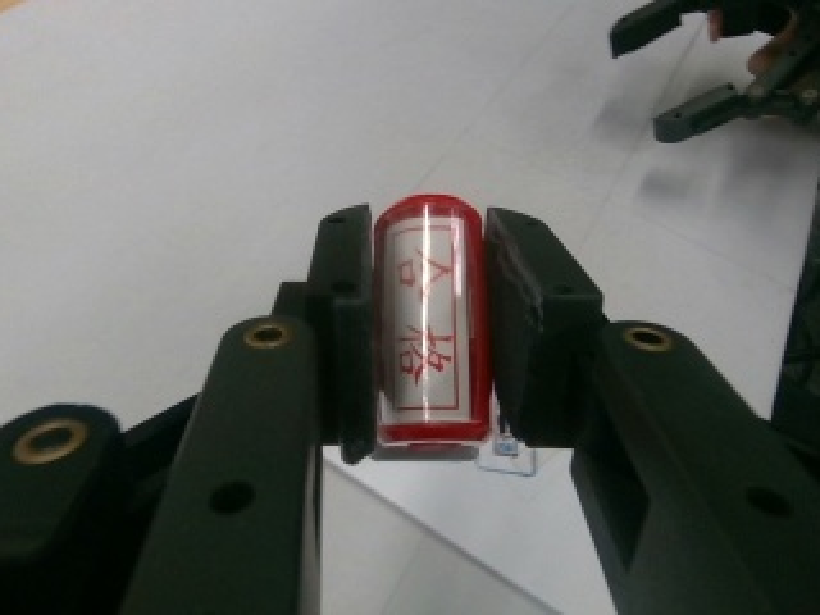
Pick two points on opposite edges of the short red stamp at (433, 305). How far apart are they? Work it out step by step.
Actual size ~ 4.7 cm
Endpoints: (433, 196), (433, 444)
Apparent size = 444 - 196 = 248 px
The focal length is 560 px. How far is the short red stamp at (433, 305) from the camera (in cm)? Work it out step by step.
Depth = focal length * actual size / apparent size = 560 * 4.7 / 248 = 10.6 cm
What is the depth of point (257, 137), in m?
0.315
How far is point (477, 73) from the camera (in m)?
0.369
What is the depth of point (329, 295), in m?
0.085
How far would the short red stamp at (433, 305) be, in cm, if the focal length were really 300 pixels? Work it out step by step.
Depth = focal length * actual size / apparent size = 300 * 4.7 / 248 = 5.7 cm
